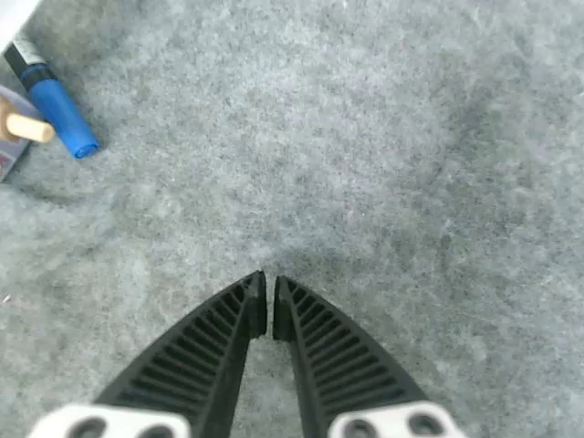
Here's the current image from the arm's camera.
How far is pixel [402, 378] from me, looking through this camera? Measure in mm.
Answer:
From the viewpoint of this photo, pixel [402, 378] is 89 millimetres away.
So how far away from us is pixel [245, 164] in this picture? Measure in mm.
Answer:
The distance between the lens and pixel [245, 164] is 169 millimetres.
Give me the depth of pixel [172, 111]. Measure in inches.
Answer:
Looking through the camera, pixel [172, 111] is about 6.7 inches away.
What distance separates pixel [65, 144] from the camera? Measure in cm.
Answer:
Pixel [65, 144] is at a depth of 15.9 centimetres.
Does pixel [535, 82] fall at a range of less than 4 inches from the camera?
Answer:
no
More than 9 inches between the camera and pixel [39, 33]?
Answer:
no
